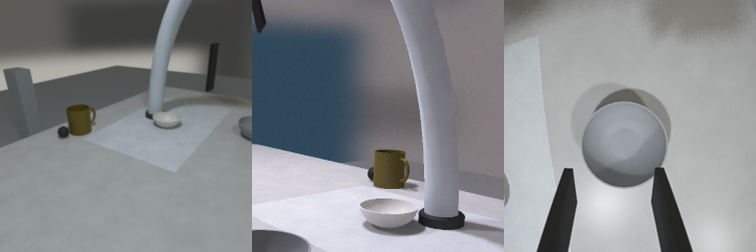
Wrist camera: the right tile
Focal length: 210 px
The surface at (743, 119) has a depth from the camera of 39.2 cm.
The bowl near (623, 145) has a depth from the camera of 39.4 cm.
The surface at (738, 33) has a depth from the camera of 39.3 cm.
